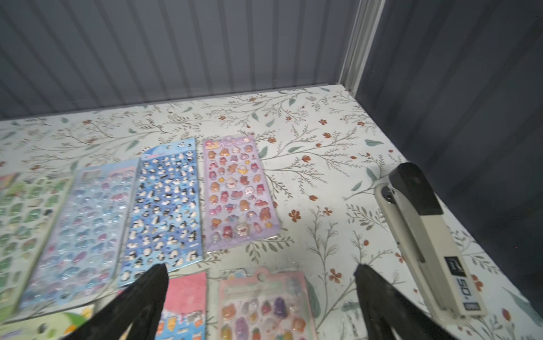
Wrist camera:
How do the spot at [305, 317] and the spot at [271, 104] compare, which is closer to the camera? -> spot at [305, 317]
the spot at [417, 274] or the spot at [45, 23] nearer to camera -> spot at [417, 274]
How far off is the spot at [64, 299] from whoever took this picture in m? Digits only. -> 0.204
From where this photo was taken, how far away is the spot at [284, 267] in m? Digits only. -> 0.221
